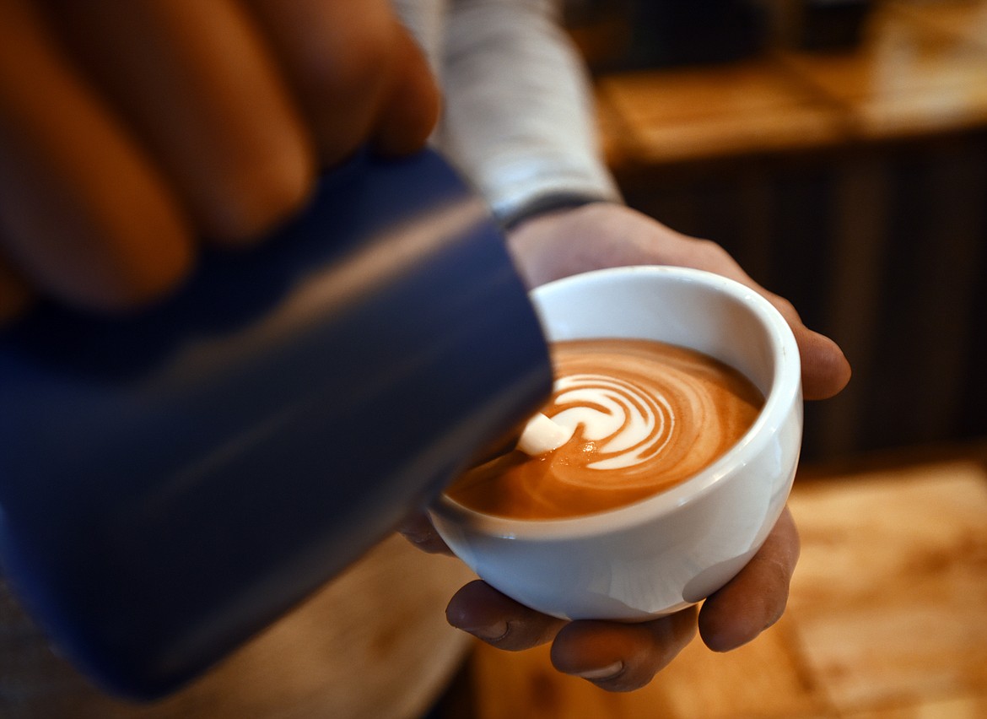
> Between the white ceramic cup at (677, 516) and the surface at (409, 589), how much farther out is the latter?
172 millimeters
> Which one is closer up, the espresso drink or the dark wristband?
the espresso drink
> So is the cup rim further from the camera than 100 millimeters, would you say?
yes
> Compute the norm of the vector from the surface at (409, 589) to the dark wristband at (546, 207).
159 millimeters
